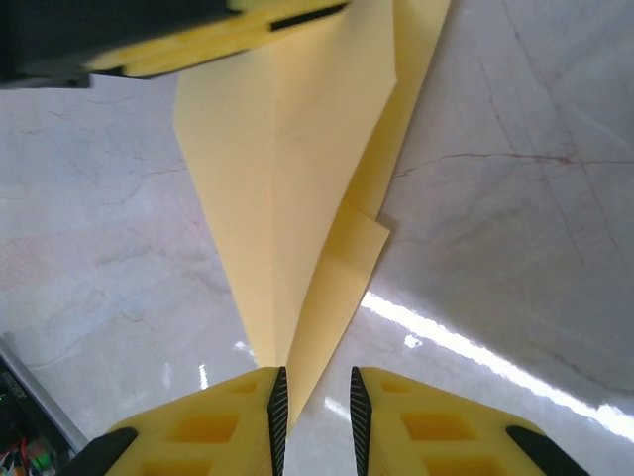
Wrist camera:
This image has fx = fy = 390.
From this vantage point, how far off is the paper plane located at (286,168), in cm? 13
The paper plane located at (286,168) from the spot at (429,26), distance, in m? 0.06
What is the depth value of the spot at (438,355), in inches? 4
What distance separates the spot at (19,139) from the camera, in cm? 25
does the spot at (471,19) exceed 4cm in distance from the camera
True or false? True
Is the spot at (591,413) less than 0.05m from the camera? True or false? False
